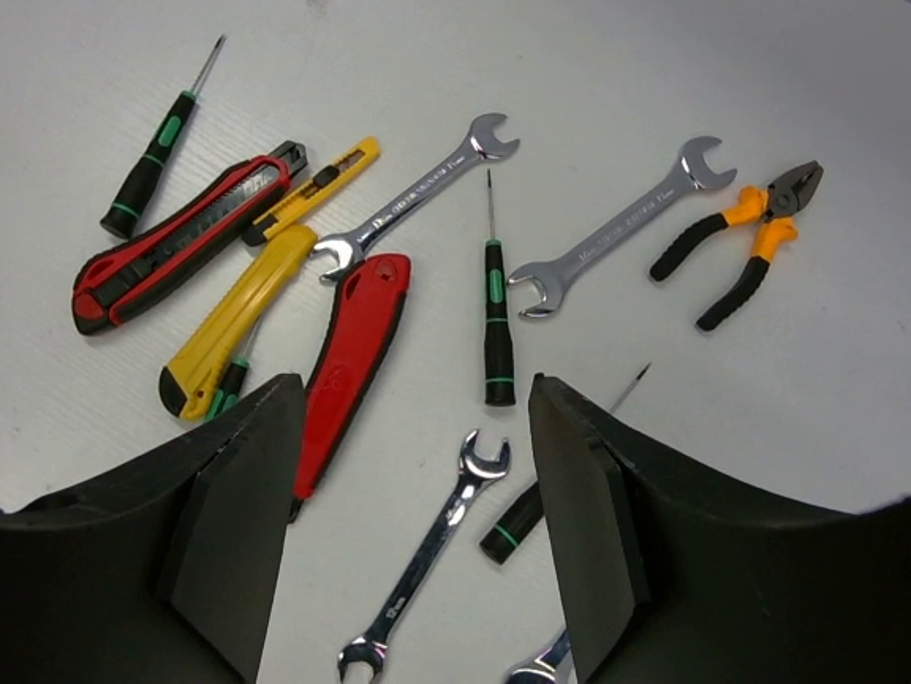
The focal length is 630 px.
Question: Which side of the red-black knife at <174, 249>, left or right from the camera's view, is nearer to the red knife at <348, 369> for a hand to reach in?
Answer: right

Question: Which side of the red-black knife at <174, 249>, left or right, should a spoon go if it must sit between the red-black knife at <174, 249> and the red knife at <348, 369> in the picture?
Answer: right

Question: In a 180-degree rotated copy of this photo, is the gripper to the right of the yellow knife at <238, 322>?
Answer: no

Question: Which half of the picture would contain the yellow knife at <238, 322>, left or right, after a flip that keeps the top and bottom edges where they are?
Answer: right

